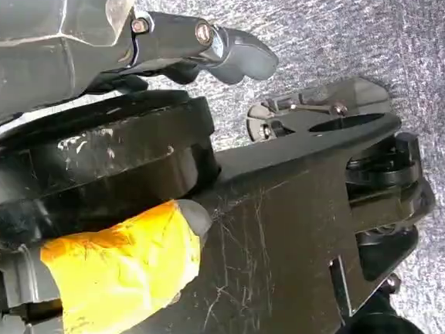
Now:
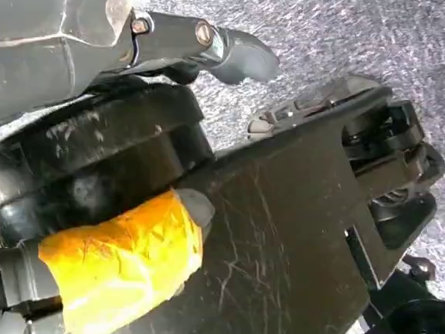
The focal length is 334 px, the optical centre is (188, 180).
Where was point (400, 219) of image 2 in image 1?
[383, 249]
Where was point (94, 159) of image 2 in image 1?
[103, 175]
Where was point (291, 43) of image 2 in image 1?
[307, 33]
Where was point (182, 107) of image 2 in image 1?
[195, 124]
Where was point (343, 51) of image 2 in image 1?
[358, 51]
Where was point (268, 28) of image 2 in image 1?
[287, 12]
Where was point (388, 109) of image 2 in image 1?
[394, 140]
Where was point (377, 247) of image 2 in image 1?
[356, 277]
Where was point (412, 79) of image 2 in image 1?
[419, 91]
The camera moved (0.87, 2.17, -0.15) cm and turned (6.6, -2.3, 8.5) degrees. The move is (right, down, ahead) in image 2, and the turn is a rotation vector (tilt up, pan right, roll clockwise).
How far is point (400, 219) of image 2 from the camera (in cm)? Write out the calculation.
Same point in image 1: (383, 249)
Lens distortion: small
Corrected for the turn = (383, 249) rotated by (-6.6, 2.3, -8.5) degrees = (418, 260)
Shift in y = 260 - 219 = 41 px
Pixels from centre = 260 - 180 = 80 px
Depth = (focal length × move down - pixels from centre × move ahead) / shift = (334 × 2.17 - 80 × (-0.15)) / 41 = (724.78 - (-12)) / 41 = 736.78 / 41 = 18.0 cm
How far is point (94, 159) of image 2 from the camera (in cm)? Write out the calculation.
Same point in image 1: (103, 175)
Lens distortion: small
Corrected for the turn = (103, 175) rotated by (-6.6, 2.3, -8.5) degrees = (120, 225)
Shift in y = 225 - 159 = 66 px
Pixels from centre = 225 - 180 = 45 px
Depth = (focal length × move down - pixels from centre × move ahead) / shift = (334 × 2.17 - 45 × (-0.15)) / 66 = (724.78 - (-6.75)) / 66 = 731.53 / 66 = 11.1 cm
